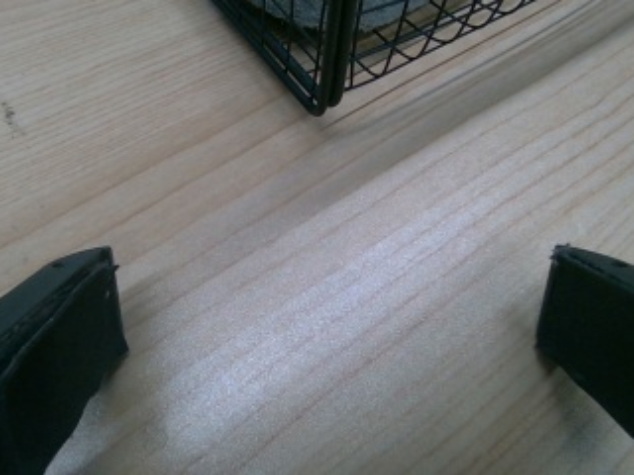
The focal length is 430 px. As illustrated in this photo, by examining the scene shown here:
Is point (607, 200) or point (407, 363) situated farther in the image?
point (607, 200)

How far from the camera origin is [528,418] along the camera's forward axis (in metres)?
0.092

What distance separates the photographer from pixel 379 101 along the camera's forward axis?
0.130 metres

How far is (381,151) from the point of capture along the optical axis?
0.121 metres

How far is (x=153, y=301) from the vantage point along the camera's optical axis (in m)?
0.098

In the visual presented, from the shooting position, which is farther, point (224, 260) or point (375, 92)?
point (375, 92)

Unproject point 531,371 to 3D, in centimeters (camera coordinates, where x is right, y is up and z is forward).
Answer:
(4.6, -2.9, 9.7)

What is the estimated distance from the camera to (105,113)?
0.121 metres

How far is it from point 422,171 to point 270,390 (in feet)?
0.228

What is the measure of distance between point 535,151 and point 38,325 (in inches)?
4.95

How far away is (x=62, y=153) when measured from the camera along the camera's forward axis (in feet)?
0.375

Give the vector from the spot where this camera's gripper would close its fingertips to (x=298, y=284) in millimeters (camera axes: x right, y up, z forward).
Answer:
(-5, -3, -12)

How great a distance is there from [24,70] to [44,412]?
0.116 meters

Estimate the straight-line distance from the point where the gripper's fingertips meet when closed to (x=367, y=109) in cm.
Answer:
4.9

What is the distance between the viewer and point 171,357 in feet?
0.303

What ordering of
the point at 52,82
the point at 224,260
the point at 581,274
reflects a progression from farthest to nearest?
the point at 52,82
the point at 224,260
the point at 581,274

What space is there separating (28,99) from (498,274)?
0.140 metres

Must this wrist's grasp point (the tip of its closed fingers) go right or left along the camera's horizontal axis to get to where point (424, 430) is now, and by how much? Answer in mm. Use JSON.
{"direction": "right", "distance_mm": 21}

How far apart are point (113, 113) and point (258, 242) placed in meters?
0.061

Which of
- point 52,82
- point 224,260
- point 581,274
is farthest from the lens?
point 52,82

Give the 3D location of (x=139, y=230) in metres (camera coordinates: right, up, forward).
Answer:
(-0.045, 0.002, 0.106)

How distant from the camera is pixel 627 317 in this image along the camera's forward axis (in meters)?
0.073

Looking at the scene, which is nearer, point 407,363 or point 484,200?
point 407,363

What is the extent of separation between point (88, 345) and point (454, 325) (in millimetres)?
76

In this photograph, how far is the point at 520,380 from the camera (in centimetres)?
9.6

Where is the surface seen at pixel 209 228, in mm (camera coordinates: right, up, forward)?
(-27, 2, 107)

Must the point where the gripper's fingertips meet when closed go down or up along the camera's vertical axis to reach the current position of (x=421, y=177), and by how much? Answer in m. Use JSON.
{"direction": "up", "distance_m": 0.024}
